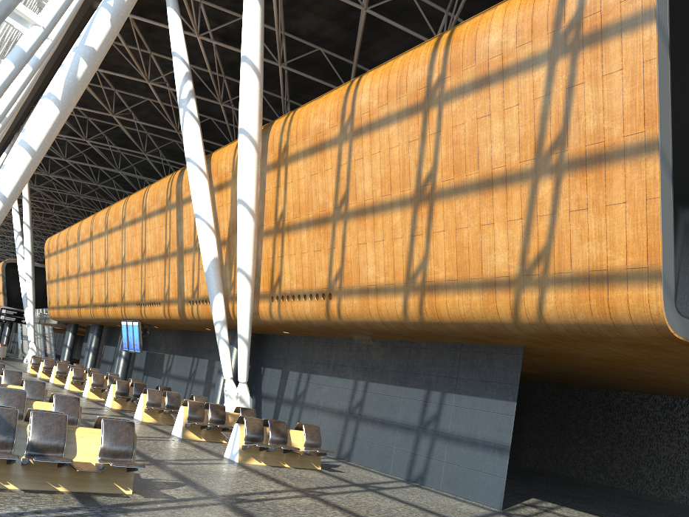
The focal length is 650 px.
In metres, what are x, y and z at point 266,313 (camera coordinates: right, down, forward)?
(-2.02, 1.43, 16.90)

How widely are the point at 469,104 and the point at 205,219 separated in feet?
32.8

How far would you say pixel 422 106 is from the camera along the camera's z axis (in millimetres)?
11896

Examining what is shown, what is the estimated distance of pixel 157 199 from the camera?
77.7 feet

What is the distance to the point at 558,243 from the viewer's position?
9427 mm

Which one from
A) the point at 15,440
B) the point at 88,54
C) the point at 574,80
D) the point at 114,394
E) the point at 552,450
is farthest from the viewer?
the point at 552,450

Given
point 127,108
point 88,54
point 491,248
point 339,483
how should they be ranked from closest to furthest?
point 491,248 → point 339,483 → point 88,54 → point 127,108

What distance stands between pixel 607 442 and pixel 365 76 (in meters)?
15.1

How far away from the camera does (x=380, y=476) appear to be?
44.7ft

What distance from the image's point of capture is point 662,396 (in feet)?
66.6

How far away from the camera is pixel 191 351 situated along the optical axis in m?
25.2

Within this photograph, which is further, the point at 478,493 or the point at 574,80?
the point at 478,493

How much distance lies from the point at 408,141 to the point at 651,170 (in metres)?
4.85

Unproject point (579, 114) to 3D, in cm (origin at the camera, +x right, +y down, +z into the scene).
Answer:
(324, -197, 920)

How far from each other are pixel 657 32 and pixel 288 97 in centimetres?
3123

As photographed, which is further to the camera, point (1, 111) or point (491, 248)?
point (491, 248)

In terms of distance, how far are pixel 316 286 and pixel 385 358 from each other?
239 centimetres

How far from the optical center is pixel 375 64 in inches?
1331

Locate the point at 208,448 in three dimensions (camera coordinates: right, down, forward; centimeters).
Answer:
(-289, 403, 1353)

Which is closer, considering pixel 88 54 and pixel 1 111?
pixel 1 111

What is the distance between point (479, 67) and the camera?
10.8m

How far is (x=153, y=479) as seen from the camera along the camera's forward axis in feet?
29.5

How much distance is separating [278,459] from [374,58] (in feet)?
82.0
